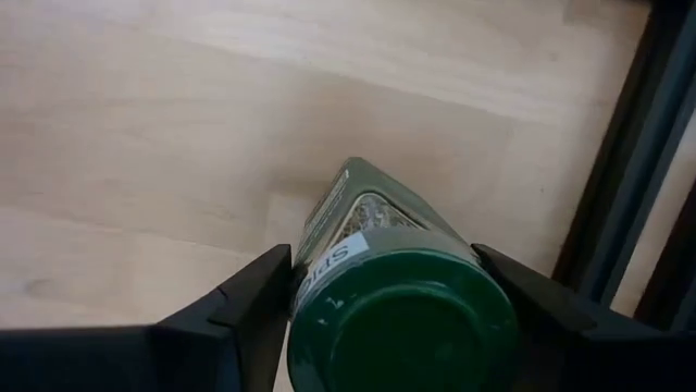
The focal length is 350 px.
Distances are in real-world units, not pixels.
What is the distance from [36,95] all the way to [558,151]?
0.247 meters

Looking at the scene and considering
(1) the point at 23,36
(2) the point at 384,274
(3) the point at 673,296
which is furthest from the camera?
(3) the point at 673,296

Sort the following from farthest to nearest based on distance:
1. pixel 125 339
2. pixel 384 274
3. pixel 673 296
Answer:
pixel 673 296 → pixel 384 274 → pixel 125 339

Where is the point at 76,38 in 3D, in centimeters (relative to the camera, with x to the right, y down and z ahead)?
(-12.1, -7.1, 15.4)

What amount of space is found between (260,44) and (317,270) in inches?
4.91

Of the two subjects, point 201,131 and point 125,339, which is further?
point 201,131

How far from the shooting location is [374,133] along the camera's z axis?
16.8 cm

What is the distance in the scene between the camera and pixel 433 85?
163 millimetres

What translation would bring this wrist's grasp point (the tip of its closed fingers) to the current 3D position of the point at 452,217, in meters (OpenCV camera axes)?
(0.042, -0.009, 0.070)

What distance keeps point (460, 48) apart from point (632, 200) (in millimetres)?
109

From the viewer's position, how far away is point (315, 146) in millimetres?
169

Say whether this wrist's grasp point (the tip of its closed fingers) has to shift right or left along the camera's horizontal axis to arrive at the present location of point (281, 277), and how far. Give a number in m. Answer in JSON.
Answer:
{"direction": "left", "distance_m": 0.028}

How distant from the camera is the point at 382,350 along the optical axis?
6.5 centimetres

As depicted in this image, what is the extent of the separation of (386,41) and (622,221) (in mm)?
141

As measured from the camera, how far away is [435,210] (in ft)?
0.581

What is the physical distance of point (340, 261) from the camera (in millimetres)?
66

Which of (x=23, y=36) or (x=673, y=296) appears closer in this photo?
(x=23, y=36)

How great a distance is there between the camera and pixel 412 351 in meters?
0.066

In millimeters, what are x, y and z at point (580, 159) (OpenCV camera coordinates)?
(114, -20, 174)

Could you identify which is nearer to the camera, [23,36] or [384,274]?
[384,274]

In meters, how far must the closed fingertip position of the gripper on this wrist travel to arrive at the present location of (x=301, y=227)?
0.078

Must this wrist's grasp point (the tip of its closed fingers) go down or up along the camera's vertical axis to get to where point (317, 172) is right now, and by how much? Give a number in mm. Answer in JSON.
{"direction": "up", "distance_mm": 31}

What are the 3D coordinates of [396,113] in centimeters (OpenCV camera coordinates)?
(2.2, -4.0, 16.6)

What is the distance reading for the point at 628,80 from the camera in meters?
0.164

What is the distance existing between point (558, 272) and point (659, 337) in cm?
15.6

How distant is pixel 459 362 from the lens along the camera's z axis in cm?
6.7

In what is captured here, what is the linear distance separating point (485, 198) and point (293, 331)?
0.455 feet
